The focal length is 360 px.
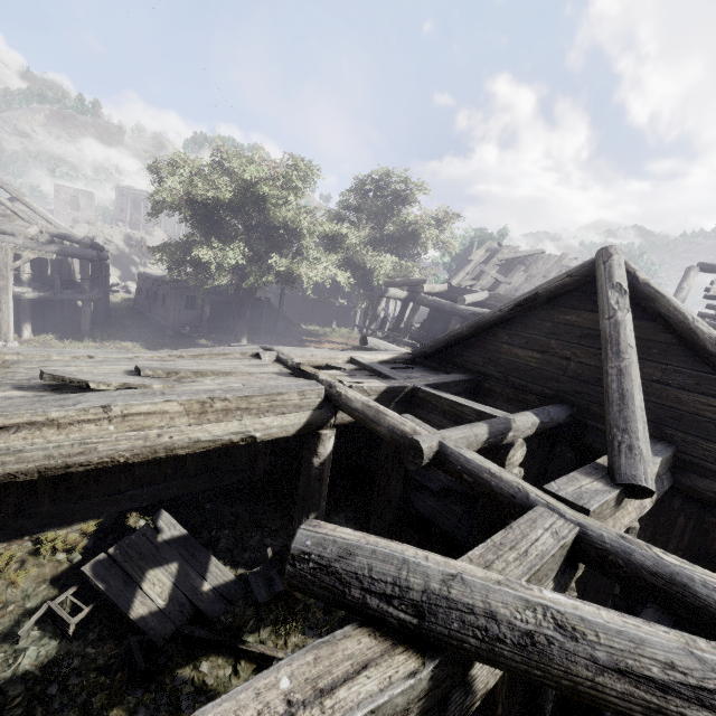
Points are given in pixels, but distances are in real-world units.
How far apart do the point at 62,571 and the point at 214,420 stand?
4465 mm

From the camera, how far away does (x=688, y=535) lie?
6.29 metres

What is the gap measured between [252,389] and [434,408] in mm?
3562

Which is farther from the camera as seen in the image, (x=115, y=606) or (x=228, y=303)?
(x=228, y=303)

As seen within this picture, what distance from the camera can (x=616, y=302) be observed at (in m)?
5.94

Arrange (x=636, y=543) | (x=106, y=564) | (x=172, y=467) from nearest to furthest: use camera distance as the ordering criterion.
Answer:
(x=636, y=543) → (x=106, y=564) → (x=172, y=467)

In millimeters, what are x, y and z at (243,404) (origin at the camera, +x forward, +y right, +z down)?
(5258, -1684, 682)

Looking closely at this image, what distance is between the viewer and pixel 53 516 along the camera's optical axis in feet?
21.4

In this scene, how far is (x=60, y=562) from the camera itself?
6406 millimetres

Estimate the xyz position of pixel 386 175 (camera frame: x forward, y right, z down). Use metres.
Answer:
(24.14, 1.92, -12.33)

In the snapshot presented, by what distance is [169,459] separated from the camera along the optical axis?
752 centimetres

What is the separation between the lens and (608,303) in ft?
19.5

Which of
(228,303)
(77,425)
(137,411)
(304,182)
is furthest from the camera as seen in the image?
(228,303)

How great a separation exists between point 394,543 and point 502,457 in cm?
428

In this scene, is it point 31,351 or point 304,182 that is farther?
point 304,182

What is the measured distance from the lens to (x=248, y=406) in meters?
5.33

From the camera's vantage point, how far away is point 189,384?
18.4ft

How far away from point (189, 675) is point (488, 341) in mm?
8717

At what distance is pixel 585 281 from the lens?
723cm

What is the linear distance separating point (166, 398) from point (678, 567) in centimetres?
545

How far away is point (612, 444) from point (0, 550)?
31.6 ft

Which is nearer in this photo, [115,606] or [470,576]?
[470,576]

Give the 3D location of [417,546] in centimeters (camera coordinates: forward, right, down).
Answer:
(809, 135, 426)
